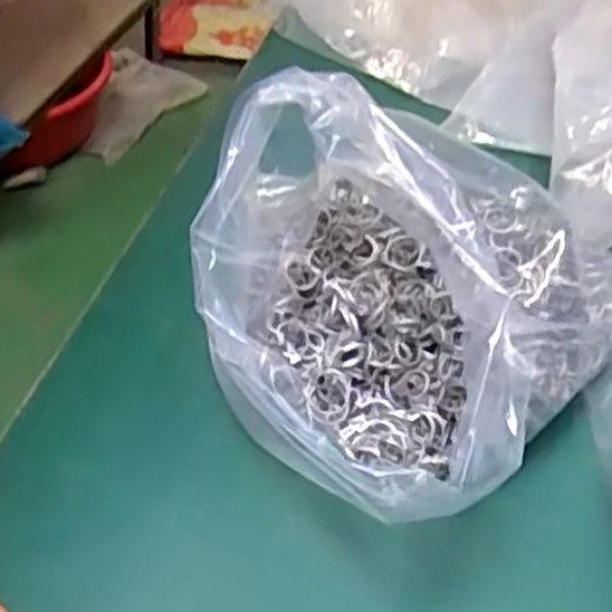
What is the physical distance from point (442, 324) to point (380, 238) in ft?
0.229

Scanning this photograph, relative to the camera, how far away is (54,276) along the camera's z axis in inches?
58.30

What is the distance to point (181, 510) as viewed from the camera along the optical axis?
0.442m

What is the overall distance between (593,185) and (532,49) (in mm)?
176

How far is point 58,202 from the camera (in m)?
1.635

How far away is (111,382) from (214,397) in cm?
5.9

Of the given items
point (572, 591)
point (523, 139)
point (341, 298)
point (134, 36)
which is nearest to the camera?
point (572, 591)

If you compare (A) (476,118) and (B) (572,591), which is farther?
(A) (476,118)

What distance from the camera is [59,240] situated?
1.558 metres

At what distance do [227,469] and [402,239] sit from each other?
0.175m

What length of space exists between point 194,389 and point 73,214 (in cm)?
124.3

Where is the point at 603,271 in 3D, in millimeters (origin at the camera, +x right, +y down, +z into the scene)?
(189, -21, 566)

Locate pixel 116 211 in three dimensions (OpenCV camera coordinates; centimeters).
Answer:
(-37.7, -18.8, 170.7)

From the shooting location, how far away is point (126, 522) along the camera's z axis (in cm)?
43.6

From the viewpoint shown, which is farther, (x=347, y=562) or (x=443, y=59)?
(x=443, y=59)

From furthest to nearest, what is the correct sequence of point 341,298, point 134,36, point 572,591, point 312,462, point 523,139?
point 134,36 → point 523,139 → point 341,298 → point 572,591 → point 312,462

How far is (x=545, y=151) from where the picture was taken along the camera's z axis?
0.714 m

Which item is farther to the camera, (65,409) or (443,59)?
(443,59)

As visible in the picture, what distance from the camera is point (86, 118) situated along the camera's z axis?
5.805 ft

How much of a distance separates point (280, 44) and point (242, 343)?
45.2cm

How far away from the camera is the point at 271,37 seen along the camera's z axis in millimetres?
806

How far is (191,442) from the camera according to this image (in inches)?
18.20

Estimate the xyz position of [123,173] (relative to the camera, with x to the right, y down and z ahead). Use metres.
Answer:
(-0.391, -0.283, 1.839)
